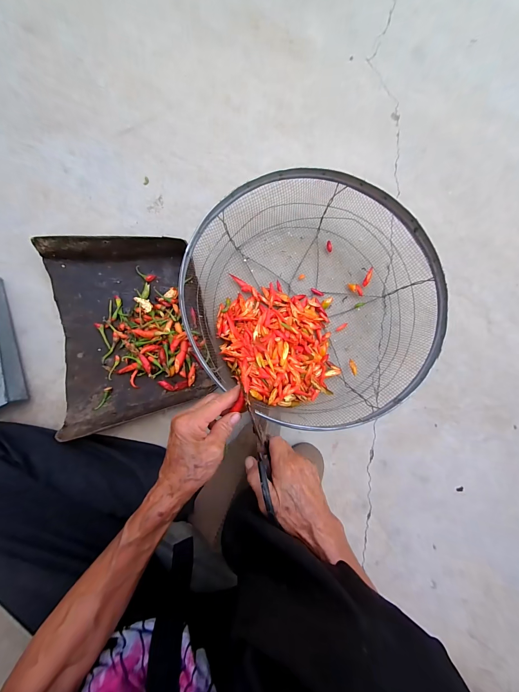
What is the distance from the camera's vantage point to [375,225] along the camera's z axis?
0.541 m

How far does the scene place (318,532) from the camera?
32.8cm

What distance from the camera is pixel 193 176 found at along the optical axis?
0.592m

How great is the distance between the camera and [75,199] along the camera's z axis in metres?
0.553

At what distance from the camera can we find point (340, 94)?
2.150ft

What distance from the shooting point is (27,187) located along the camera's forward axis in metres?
0.538

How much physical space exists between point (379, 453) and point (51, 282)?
2.336 feet

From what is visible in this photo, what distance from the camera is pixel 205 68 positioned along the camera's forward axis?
614 millimetres

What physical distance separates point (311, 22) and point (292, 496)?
3.250ft

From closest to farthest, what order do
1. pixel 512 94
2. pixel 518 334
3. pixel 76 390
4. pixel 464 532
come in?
pixel 76 390 < pixel 464 532 < pixel 518 334 < pixel 512 94

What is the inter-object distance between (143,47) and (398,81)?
0.583 m

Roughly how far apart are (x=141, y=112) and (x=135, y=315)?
0.439 meters

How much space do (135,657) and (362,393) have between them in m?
0.455

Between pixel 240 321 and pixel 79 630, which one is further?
pixel 240 321

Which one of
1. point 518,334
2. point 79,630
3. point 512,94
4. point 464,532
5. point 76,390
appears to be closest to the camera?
point 79,630

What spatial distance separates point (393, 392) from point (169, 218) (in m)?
0.545

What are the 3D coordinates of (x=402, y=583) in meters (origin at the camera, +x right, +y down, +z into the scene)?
(0.269, 0.447, 0.533)

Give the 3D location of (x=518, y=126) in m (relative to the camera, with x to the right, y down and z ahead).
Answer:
(0.634, -0.537, 0.692)

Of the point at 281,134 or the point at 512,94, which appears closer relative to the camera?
the point at 281,134

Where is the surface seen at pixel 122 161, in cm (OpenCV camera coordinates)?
(-28.1, -37.6, 57.7)

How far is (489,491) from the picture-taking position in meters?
0.580

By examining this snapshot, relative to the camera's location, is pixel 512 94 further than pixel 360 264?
Yes

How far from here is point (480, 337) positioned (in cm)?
62.5
